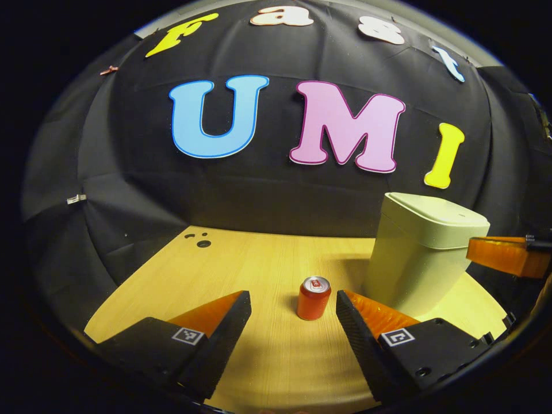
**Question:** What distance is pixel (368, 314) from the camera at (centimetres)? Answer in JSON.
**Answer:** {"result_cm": 9.5}

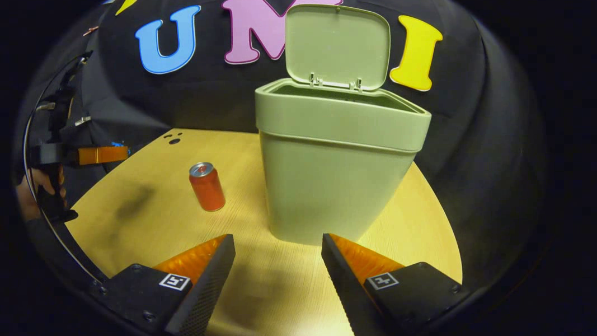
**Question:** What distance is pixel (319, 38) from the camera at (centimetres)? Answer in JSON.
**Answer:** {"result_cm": 24.3}

